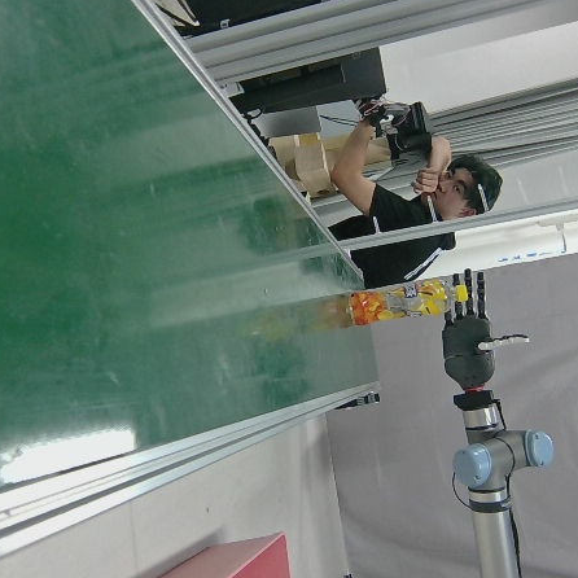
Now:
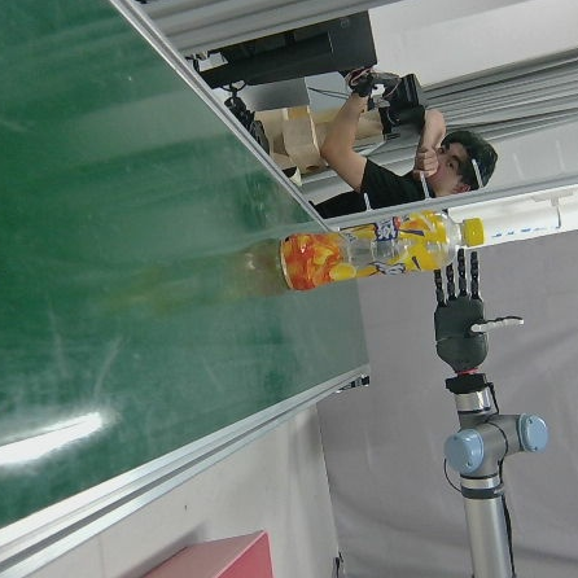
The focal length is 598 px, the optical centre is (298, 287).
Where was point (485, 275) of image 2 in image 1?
[491, 295]
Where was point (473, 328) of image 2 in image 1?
[480, 346]
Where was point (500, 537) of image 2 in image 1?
[508, 550]
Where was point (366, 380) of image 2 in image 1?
[376, 397]
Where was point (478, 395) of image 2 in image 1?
[486, 412]
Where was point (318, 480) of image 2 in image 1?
[328, 497]
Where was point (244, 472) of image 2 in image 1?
[259, 483]
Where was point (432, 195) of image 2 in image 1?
[439, 218]
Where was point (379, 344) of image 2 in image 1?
[387, 363]
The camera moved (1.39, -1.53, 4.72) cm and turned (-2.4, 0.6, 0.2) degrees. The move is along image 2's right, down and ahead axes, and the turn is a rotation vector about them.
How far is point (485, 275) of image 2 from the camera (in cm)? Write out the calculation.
Match in image 1: (491, 295)
Lens distortion: small
Corrected for the turn = (491, 295) rotated by (2.4, -0.6, -0.2) degrees = (484, 269)
Parallax in y = 269 - 275 = -6 px, too small to triangulate
Depth ≈ 160.8 cm
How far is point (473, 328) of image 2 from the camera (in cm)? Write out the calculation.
Match in image 1: (480, 346)
Lens distortion: small
Corrected for the turn = (480, 346) rotated by (2.4, -0.6, -0.2) degrees = (473, 320)
Parallax in y = 320 - 328 = -8 px, too small to triangulate
Depth ≈ 126.0 cm
